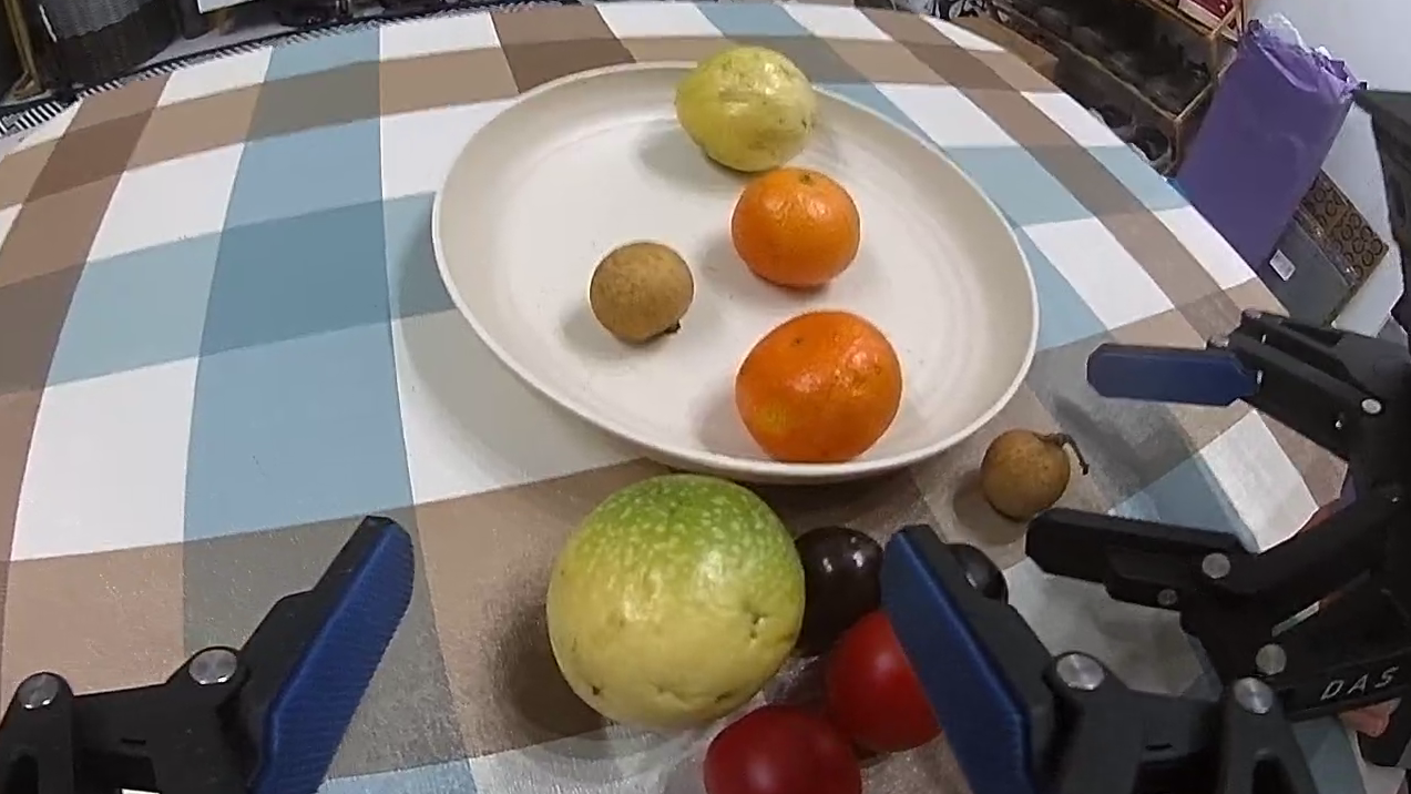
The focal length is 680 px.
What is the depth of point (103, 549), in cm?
13.8
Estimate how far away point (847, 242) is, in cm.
21.4
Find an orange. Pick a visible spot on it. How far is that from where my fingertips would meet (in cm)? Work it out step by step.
Where the fingertips would meet: at (642, 519), depth: about 13.1 cm
Orange: at (819, 389), depth: about 16.1 cm
Forward = object depth - fingertip depth = 16.1 - 13.1 = 3.0 cm
Right of the fingertips: about 4.3 cm
Down from the fingertips: about -2.3 cm
Distance = sqrt(forward^2 + right^2 + down^2) = sqrt(3.0^2 + 4.3^2 + (-2.3)^2) = 5.7 cm
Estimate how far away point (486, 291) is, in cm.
20.5
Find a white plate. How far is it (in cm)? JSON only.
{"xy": [585, 164], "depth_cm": 26.0}
